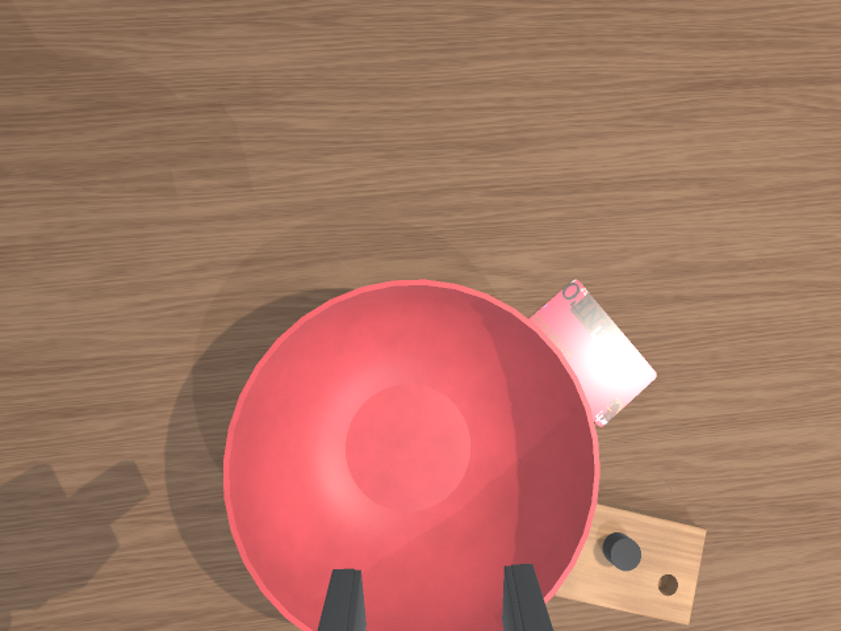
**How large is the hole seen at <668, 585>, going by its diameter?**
0.5 inches

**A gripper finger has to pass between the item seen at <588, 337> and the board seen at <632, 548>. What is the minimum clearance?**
1.8 inches

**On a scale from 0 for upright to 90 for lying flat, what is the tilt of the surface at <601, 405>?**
90°

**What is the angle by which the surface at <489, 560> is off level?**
50°

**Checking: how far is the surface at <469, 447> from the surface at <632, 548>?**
4.5 inches

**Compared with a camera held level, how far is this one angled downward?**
83°

